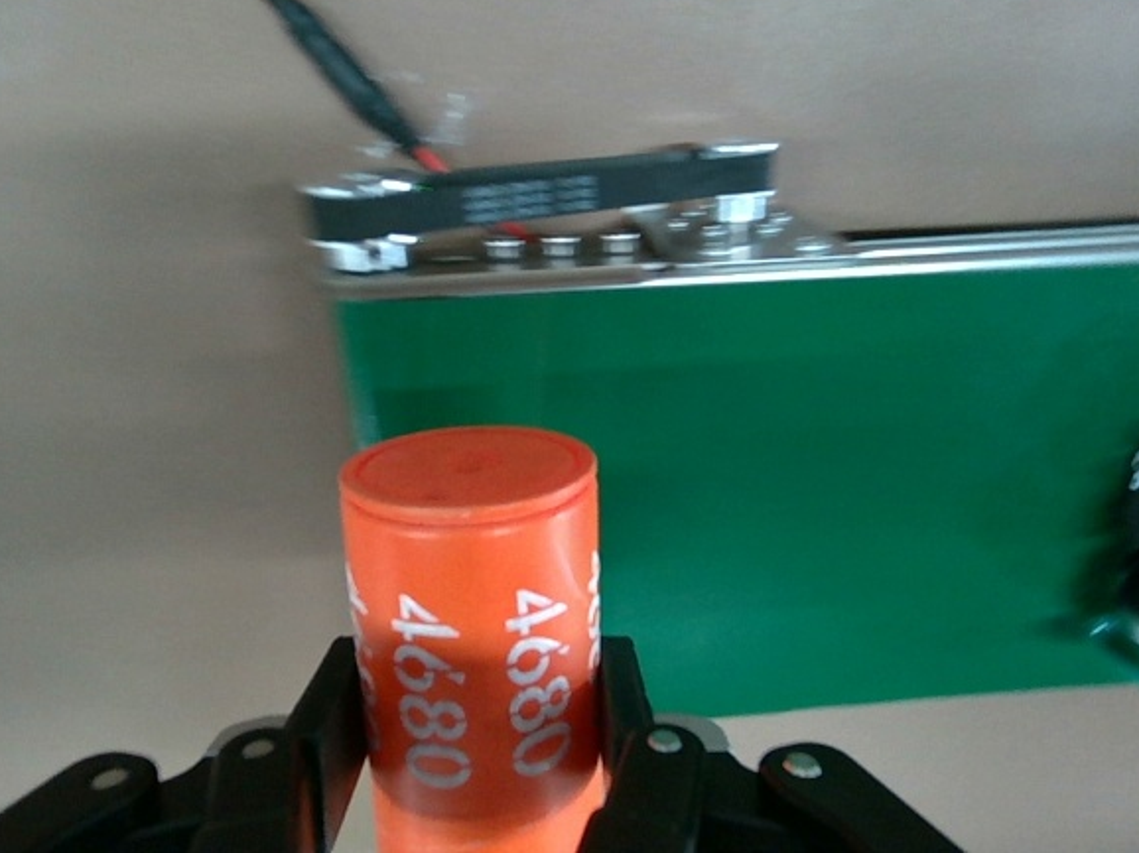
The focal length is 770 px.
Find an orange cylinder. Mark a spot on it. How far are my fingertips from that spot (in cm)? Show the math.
Where the fingertips would meet: pixel (484, 677), depth: about 16.4 cm
Orange cylinder: pixel (473, 625), depth: about 12.3 cm
Forward = object depth - fingertip depth = 12.3 - 16.4 = -4.1 cm
Right of the fingertips: about 0.1 cm
Down from the fingertips: about -2.4 cm
Distance = sqrt(forward^2 + right^2 + down^2) = sqrt((-4.1)^2 + 0.1^2 + (-2.4)^2) = 4.8 cm
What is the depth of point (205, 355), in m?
0.26
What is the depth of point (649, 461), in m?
0.21
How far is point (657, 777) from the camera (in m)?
0.10
